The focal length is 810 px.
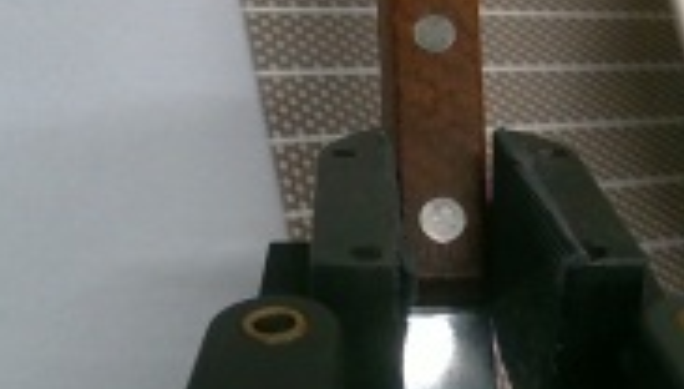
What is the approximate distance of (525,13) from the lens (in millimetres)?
163

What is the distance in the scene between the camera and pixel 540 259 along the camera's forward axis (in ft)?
0.267

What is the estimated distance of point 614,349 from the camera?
3.04 inches

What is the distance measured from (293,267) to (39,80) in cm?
6.1

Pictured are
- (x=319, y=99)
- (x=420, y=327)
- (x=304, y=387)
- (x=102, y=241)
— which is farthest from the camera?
(x=319, y=99)

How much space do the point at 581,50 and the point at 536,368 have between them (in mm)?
100

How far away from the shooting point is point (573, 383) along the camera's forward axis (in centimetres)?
7.8

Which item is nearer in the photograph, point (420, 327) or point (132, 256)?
point (420, 327)

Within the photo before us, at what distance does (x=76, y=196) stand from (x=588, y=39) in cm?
10.6

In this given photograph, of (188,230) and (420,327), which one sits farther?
(188,230)

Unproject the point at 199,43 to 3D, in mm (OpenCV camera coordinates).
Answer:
(-24, -25, 137)

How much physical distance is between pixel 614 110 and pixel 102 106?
9.8cm

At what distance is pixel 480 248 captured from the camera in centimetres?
9.8

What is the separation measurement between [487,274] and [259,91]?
0.056 m

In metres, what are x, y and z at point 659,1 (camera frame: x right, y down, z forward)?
(0.071, -0.043, 0.179)

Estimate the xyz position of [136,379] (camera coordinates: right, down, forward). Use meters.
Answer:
(-0.028, 0.026, 0.113)

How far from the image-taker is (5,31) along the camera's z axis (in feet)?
0.417

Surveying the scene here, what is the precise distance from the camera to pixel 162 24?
5.35 inches

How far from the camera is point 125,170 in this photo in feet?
0.408

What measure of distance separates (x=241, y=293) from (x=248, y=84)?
36mm

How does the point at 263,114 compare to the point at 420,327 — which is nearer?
the point at 420,327

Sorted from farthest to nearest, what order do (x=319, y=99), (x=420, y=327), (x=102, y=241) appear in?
(x=319, y=99) > (x=102, y=241) > (x=420, y=327)

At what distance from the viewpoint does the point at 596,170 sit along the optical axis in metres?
0.153
